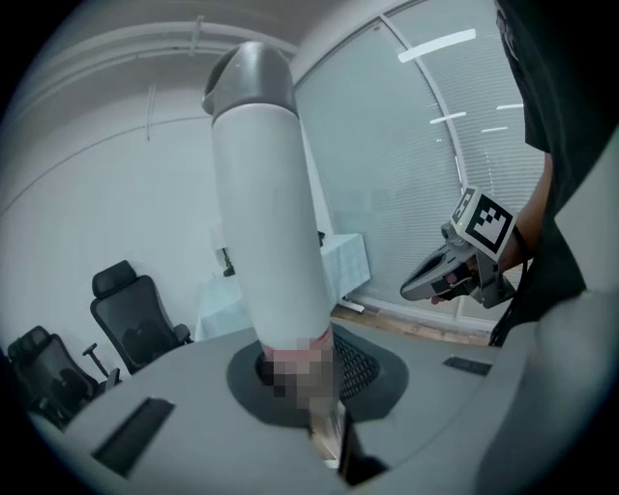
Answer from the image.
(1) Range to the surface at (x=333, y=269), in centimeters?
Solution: Around 99.1 centimeters.
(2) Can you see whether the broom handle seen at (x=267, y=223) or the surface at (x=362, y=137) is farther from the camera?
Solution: The surface at (x=362, y=137).
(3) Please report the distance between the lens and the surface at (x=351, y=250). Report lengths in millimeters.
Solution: Around 1119 millimeters.
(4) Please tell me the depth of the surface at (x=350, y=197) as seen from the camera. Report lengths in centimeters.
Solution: Around 118.5 centimeters.
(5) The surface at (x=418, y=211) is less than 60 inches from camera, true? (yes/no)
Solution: Yes.
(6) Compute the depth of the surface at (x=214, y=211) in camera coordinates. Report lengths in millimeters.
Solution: Around 1001 millimeters.
